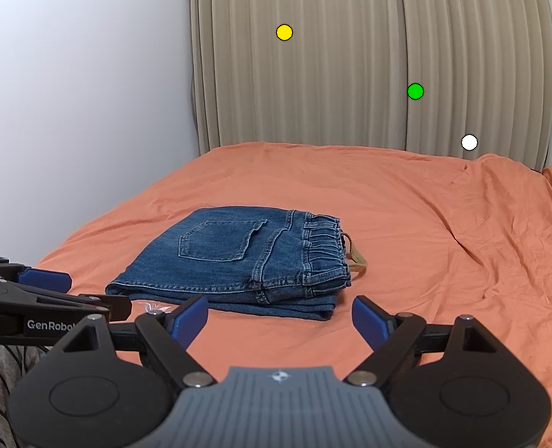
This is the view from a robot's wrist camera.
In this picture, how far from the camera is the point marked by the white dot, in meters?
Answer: 1.26 m
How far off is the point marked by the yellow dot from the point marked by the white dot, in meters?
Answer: 1.24 m
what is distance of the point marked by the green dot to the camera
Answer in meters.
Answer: 1.27 m
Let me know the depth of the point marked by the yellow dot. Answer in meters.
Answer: 1.36 m
